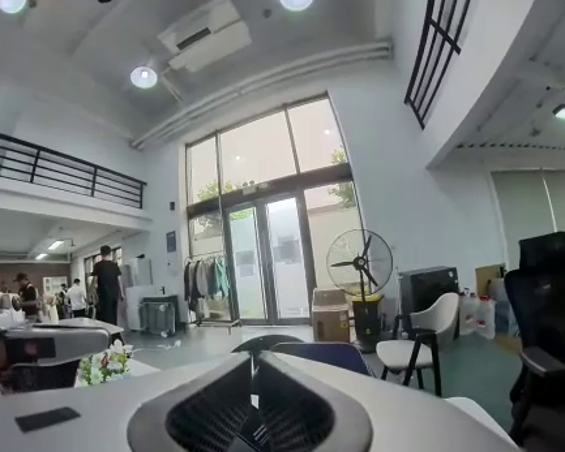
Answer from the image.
(1) distance camera the spot at pixel x=265, y=212
Round it.
Solution: 3.7 m.
(2) Work out how far the spot at pixel x=268, y=311 is from the camera's viewpoint. Round it.
Solution: 3.3 m.
(3) What's the depth to the spot at pixel x=124, y=153? Round it.
Solution: 3.8 m.
(4) How far apart, point to point, are the spot at pixel x=313, y=212 and the spot at pixel x=386, y=344? Round it.
Solution: 2.5 m.
(5) Give me the depth of the spot at pixel x=313, y=212. Round it.
Solution: 3.4 m.
(6) The spot at pixel x=364, y=116 and the spot at pixel x=386, y=344: which of them is farther from the lens?
Solution: The spot at pixel x=364, y=116.
(7) Looking at this photo, what's the depth of the spot at pixel x=304, y=166? Round it.
Solution: 3.6 m.
(8) What is the Euclidean distance between the spot at pixel x=124, y=153 and the spot at pixel x=364, y=116? Round it.
Solution: 5.2 m.
